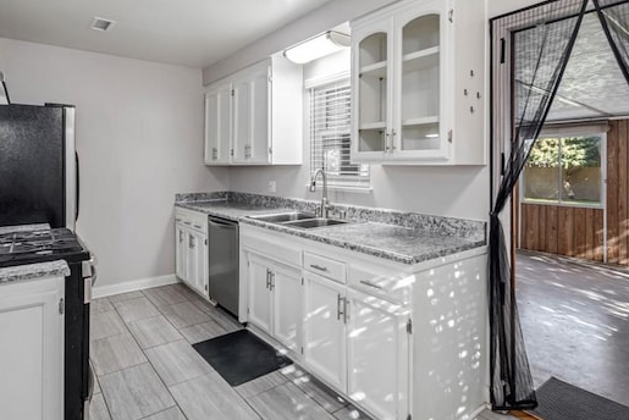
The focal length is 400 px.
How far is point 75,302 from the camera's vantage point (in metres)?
1.99

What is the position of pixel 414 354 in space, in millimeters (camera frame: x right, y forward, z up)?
(475, 1903, -679)

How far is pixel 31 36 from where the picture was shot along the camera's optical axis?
12.1ft

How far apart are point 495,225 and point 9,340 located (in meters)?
2.32

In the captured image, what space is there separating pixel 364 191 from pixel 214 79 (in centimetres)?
252

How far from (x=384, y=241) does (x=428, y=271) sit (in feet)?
1.25

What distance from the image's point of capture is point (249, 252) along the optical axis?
3231 mm

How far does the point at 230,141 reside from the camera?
427 centimetres

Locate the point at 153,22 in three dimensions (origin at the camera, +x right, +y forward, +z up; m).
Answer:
(-1.31, 3.31, 1.54)

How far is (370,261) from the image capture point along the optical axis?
82.1 inches

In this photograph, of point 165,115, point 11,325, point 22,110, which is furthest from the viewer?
point 165,115

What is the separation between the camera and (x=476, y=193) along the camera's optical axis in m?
2.28

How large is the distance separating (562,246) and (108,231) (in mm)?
6850

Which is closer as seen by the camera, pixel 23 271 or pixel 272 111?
pixel 23 271

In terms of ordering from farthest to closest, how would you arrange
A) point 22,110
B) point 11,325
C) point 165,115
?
1. point 165,115
2. point 22,110
3. point 11,325

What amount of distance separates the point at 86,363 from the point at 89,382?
0.59 ft

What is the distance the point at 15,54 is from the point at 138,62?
41.9 inches

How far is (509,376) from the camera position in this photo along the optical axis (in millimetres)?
2202

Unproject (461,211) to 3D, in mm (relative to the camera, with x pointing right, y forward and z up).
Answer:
(876, 2359, -10)

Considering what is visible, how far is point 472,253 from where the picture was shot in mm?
2169

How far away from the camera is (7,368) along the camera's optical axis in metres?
1.75

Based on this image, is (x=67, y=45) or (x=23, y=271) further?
(x=67, y=45)

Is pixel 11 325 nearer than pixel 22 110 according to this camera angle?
Yes
